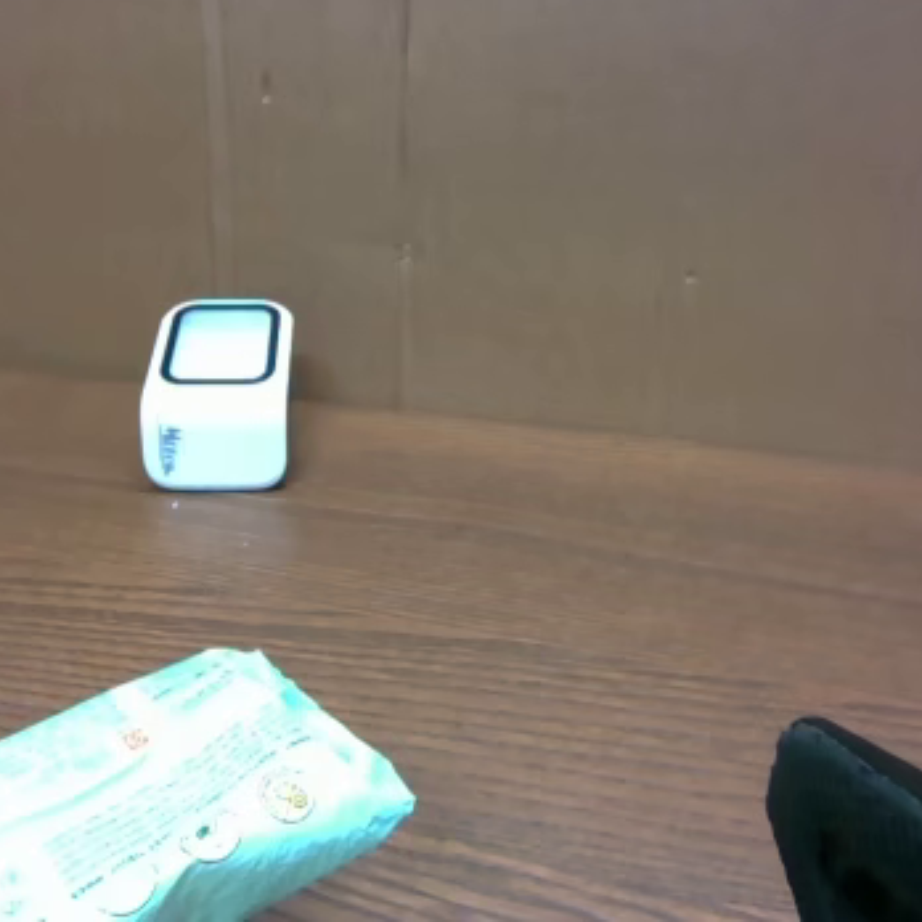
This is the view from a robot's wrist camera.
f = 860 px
The small white box-shaped plastic scanner located at column 215, row 393 is roughly 8.7 centimeters across.
Taking depth into account, the packet located at column 186, row 798 and the small white box-shaped plastic scanner located at column 215, row 393 are 35.5 centimeters apart.
The nearer to the camera, of the packet located at column 186, row 798 and the small white box-shaped plastic scanner located at column 215, row 393, is the packet.
